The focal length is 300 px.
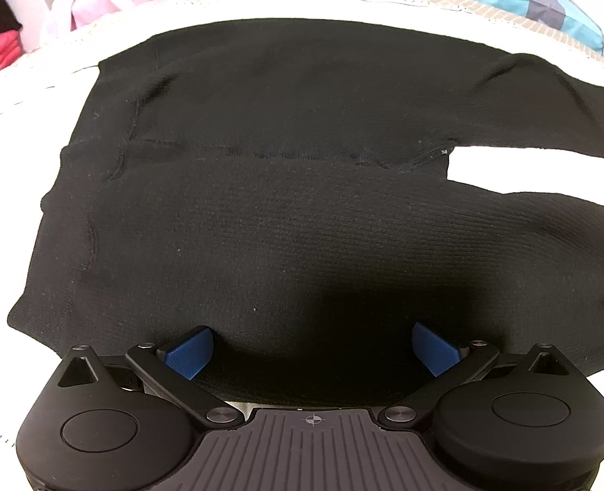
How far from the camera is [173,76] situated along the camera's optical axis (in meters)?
0.17

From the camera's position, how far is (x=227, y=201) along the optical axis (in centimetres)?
14.4

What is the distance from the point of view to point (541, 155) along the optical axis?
15.5 cm

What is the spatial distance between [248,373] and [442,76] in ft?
0.72

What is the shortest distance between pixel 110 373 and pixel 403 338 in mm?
118

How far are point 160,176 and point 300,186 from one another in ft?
0.26

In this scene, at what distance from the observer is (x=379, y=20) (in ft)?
0.67

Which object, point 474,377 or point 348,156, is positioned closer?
point 474,377

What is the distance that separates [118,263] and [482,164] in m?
0.21

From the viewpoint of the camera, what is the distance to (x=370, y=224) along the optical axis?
0.13 m

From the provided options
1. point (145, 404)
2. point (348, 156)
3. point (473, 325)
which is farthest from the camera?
point (348, 156)

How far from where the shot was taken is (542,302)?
0.390 feet

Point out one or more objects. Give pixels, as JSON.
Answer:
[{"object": "teal striped pillow", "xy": [542, 7]}]

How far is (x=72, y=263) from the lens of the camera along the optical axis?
0.460 feet

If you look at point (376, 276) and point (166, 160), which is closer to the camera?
point (376, 276)

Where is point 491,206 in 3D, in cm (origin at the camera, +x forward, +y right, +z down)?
(12.8, 9.4, -2.0)

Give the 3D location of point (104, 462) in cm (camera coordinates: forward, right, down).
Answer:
(3.8, -3.9, 4.2)

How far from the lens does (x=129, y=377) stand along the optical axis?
8.3cm
